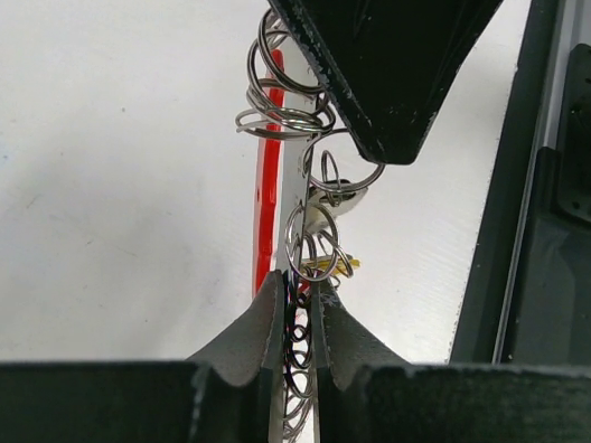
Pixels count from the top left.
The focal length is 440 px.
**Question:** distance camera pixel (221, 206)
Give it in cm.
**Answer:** 28.1 cm or so.

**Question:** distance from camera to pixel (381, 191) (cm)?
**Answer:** Roughly 30.5 cm.

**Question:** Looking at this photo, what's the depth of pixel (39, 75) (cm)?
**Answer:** About 30.3 cm from the camera.

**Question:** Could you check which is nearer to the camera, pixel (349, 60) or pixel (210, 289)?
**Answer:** Pretty sure it's pixel (349, 60).

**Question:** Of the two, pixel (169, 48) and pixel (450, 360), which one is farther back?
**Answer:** Pixel (169, 48) is further away.

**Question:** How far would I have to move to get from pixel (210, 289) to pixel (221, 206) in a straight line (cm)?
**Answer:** Close to 5.5 cm.

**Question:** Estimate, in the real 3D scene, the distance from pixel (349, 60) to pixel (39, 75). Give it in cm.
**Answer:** About 29.0 cm.

